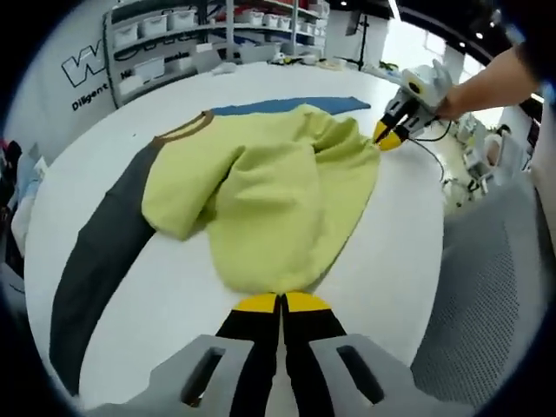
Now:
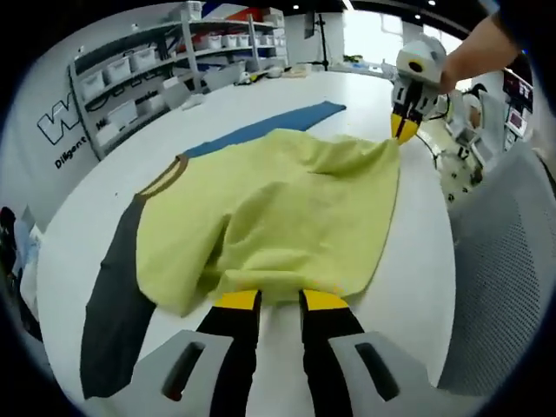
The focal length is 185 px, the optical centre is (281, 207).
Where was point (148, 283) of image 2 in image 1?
[153, 211]
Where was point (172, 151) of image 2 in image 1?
[197, 107]
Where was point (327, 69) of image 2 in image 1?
[360, 69]
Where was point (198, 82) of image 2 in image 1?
[231, 53]
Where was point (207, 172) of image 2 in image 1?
[229, 129]
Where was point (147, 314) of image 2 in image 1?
[144, 238]
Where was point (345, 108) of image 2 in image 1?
[369, 107]
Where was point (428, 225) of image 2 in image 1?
[420, 221]
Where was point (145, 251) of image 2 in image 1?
[155, 184]
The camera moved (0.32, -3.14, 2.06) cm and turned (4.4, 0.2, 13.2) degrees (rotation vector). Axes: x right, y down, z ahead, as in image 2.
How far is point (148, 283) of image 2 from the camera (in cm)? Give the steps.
Same point in image 1: (153, 211)
Lens distortion: too large to triangulate
Depth by eye ≈ 14.9 cm
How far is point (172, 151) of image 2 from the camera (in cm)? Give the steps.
Same point in image 1: (197, 107)
Lens distortion: too large to triangulate
Depth by eye ≈ 38.4 cm
